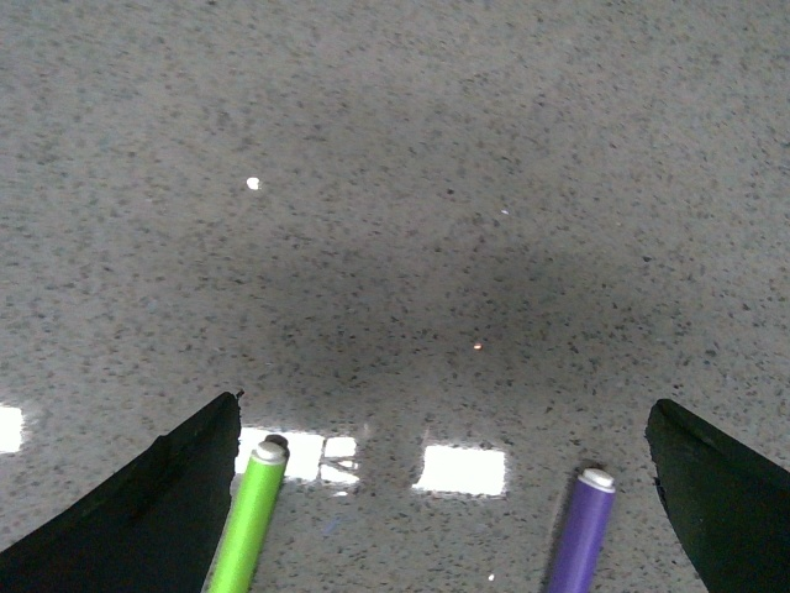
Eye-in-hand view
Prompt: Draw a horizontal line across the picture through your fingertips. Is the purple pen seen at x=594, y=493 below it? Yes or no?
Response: Yes.

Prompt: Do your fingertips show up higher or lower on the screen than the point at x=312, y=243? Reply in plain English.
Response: The fingertips are lower in the image.

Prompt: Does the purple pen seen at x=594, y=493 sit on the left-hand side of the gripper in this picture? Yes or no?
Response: no

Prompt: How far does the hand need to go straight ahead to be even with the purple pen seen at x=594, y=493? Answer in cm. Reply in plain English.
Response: The fingertips would draw level with the purple pen seen at x=594, y=493 after a forward move of 5.6 cm.

